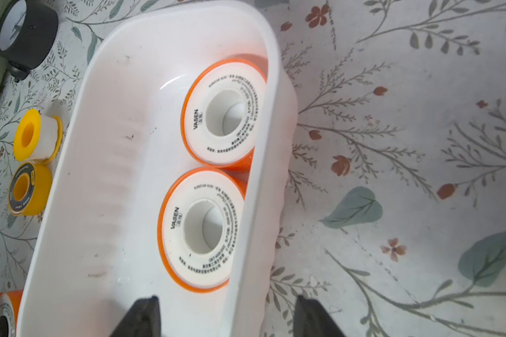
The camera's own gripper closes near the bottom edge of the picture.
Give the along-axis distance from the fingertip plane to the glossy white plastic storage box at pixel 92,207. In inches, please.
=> roughly 5.3 inches
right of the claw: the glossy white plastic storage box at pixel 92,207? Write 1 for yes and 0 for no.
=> 0
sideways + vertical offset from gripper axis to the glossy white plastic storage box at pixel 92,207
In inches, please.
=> left 4.2 inches / down 2.5 inches
